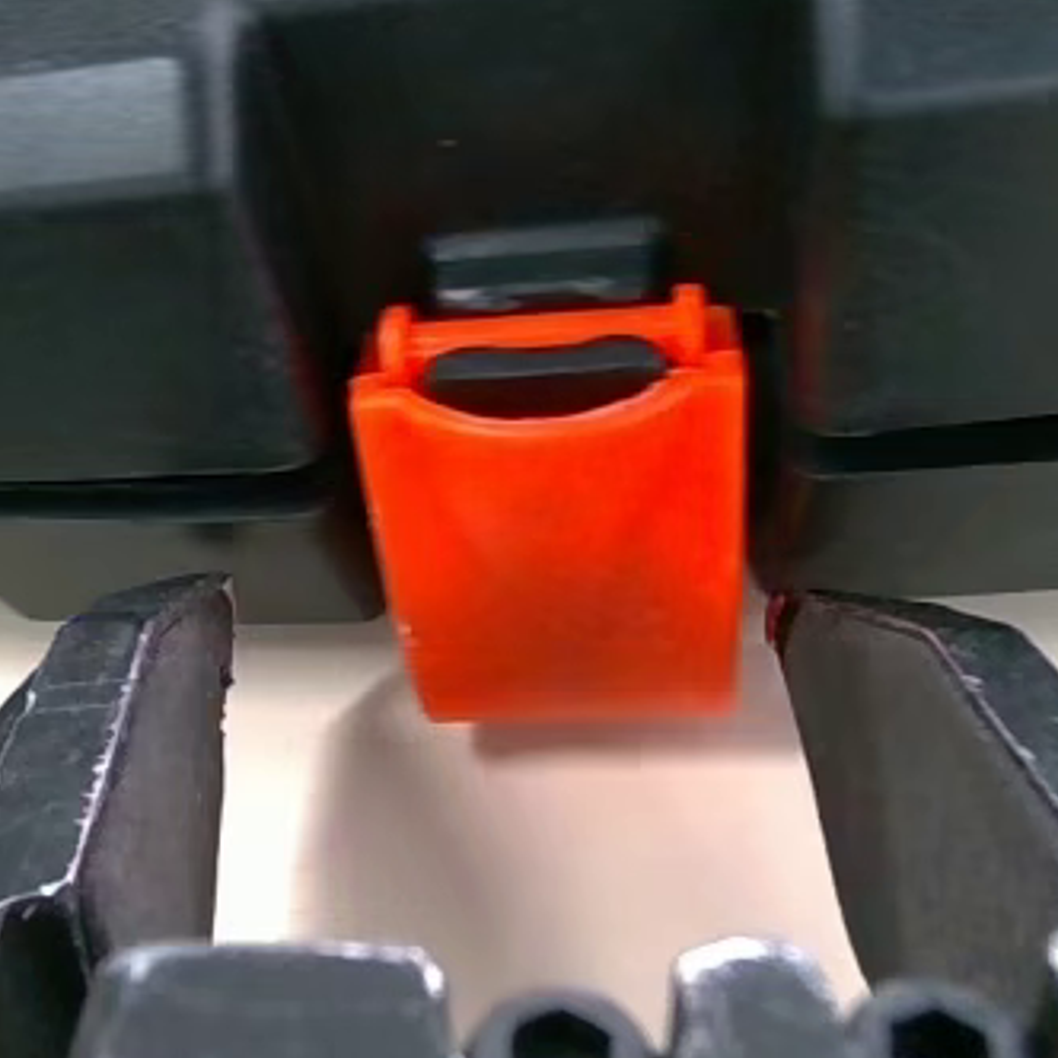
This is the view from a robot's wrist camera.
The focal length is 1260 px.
**Could you tell me whether the small orange latch would fit into a gap 2.2 inches wide?**
yes

